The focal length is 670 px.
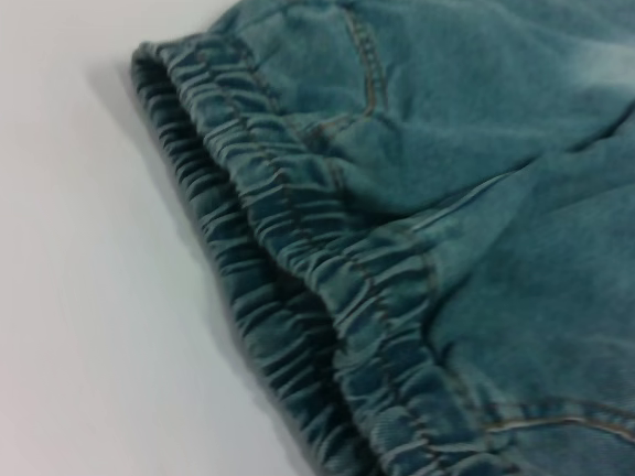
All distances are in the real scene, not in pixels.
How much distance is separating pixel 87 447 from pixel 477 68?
0.240 m

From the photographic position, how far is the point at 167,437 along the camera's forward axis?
173mm

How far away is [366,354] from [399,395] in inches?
0.58

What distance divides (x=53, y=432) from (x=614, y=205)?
0.228 metres

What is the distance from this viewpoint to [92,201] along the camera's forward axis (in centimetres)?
20.3

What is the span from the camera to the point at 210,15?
0.272m

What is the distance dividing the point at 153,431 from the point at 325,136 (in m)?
0.117

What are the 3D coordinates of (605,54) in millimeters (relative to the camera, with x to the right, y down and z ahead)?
(162, -103, 385)

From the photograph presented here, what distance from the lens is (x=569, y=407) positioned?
0.727ft

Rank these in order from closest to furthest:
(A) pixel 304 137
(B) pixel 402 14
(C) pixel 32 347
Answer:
(C) pixel 32 347 → (A) pixel 304 137 → (B) pixel 402 14

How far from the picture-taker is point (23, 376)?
0.169m

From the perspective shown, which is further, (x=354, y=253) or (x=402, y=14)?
(x=402, y=14)

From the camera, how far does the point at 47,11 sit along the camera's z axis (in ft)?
0.788

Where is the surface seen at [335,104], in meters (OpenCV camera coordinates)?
(0.007, -0.052, 0.260)

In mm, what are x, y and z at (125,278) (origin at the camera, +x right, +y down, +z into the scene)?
(-55, 12, 193)

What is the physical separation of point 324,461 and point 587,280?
0.429 feet

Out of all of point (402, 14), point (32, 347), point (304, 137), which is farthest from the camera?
point (402, 14)

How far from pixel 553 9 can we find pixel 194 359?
31.9 centimetres

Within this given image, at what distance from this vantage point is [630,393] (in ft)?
0.760

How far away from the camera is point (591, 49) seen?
1.260ft

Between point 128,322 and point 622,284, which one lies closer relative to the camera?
point 128,322

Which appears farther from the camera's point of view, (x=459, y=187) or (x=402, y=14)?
(x=402, y=14)

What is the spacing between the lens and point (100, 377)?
0.575ft
